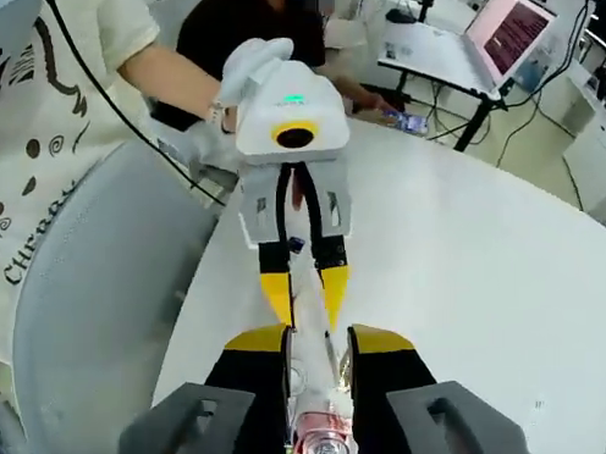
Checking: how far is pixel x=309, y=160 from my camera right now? 19.0 centimeters
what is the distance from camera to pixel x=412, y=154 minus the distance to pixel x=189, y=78 16.8 centimeters
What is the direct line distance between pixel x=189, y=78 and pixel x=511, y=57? 55.6 centimeters
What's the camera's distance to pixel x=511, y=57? 28.7 centimeters
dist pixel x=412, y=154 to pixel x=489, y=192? 17.9 centimeters
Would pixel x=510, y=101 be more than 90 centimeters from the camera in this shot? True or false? True
